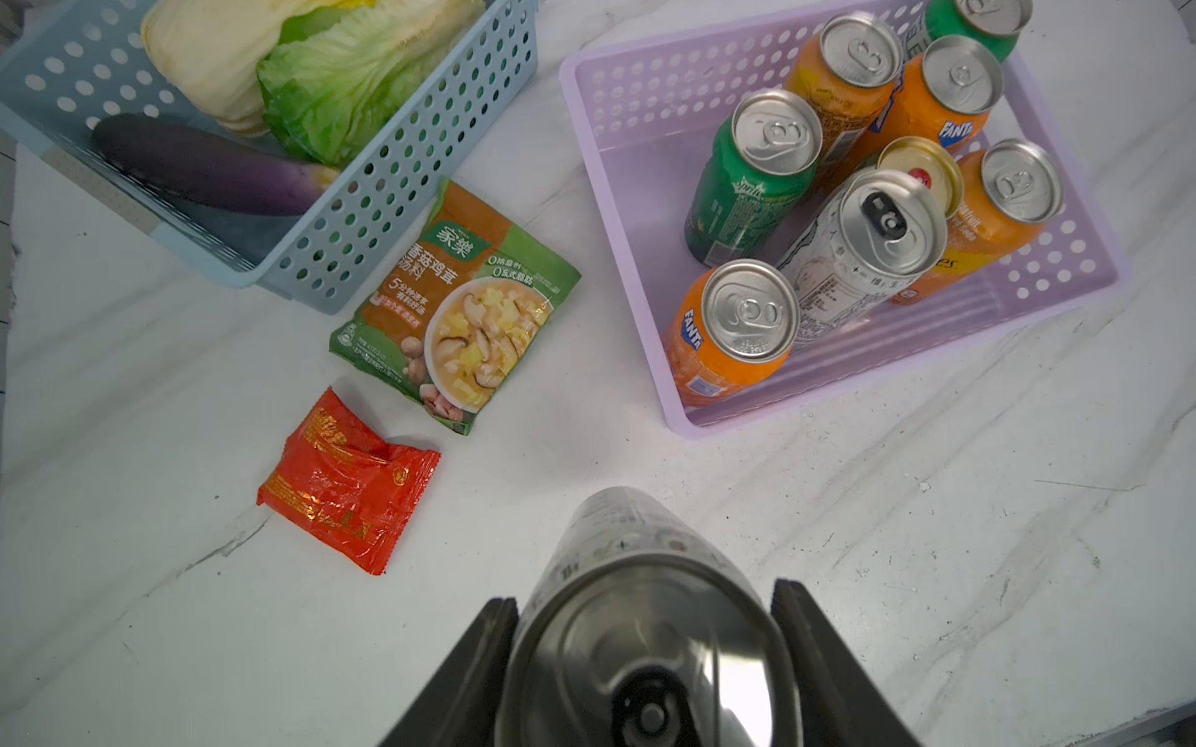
(1) Give me the range from the camera to the green packet located at 442,333. Measure in metres. Digits only.
Solution: 0.31
(2) What's the actual width across the green packet located at 442,333 in metres? Digits only.
Solution: 0.11
(3) depth of the red packet located at 346,483
Measure in metres. Digits only.
Solution: 0.28
(4) How much is the distance from the red packet located at 346,483 to the green packet located at 442,333 in metres? Digits only.
Solution: 0.11
